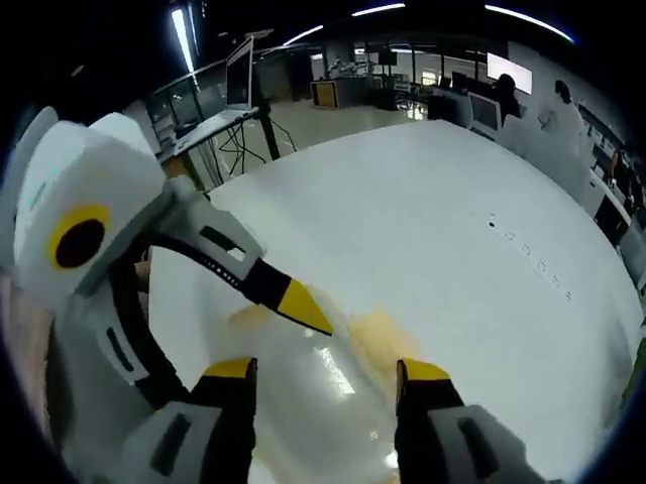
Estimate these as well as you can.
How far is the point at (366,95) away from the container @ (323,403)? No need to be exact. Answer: 513 cm
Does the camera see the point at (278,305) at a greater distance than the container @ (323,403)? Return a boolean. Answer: false
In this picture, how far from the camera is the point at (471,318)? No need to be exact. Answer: 20 cm
